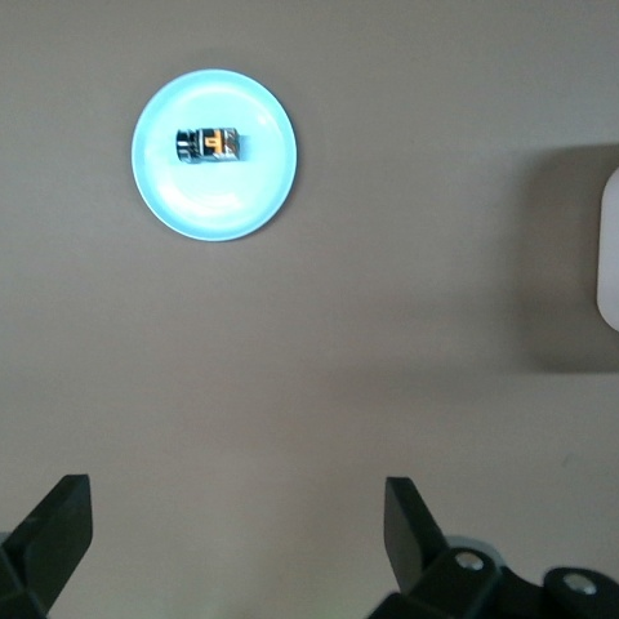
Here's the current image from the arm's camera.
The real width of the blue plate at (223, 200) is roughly 7.3 inches.
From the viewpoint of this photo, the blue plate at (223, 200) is 22.7 inches away.
